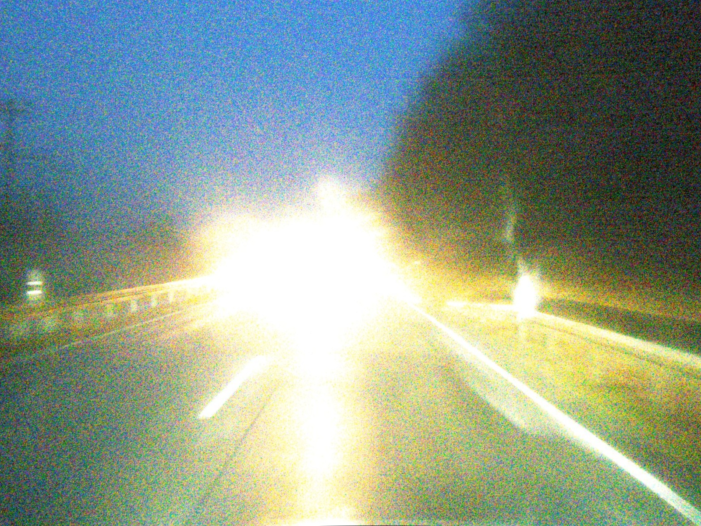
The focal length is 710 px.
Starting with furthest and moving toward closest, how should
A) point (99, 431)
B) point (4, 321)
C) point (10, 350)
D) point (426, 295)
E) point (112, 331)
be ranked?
1. point (426, 295)
2. point (112, 331)
3. point (4, 321)
4. point (10, 350)
5. point (99, 431)

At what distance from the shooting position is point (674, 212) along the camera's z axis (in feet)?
45.8

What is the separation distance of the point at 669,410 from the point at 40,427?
6.15 metres

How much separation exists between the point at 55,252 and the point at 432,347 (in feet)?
22.9

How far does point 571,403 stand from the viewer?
780 centimetres

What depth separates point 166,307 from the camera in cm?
2084

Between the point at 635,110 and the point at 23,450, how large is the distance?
51.7ft

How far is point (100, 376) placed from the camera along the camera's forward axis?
9108mm

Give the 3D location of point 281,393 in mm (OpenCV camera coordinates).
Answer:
(-749, 1347, 7691)

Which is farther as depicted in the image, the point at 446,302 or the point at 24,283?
the point at 446,302

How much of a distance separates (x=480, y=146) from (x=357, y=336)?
2147cm

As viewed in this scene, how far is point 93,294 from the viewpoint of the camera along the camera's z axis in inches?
526

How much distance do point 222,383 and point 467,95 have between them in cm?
1866

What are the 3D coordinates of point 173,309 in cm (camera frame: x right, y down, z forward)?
(-522, 130, 2108)

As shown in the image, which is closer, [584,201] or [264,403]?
[264,403]

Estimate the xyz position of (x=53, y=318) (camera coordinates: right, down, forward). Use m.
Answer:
(-5.94, 1.06, 14.39)

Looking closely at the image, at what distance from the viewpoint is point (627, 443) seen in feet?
19.4

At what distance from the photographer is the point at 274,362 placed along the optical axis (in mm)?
10275

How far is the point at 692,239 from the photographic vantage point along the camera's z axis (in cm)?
1163

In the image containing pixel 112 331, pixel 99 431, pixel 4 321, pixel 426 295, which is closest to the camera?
pixel 99 431

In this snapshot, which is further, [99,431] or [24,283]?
[24,283]

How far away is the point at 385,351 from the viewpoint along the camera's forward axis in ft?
39.1

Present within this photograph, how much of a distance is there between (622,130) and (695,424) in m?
12.9
